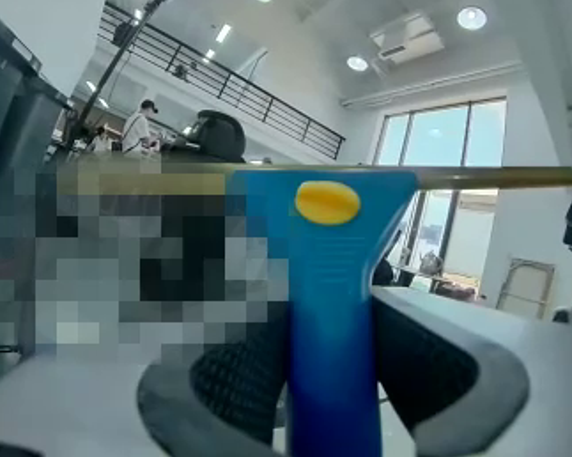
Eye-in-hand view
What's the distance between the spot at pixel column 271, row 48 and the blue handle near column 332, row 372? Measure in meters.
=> approximately 6.77 m
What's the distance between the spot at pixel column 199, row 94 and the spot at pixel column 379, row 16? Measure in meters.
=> approximately 4.24 m
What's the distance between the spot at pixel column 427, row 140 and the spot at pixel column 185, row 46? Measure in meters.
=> approximately 5.84 m
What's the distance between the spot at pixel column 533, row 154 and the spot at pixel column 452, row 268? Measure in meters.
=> approximately 2.44 m
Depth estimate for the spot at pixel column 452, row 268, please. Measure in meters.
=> approximately 4.36 m
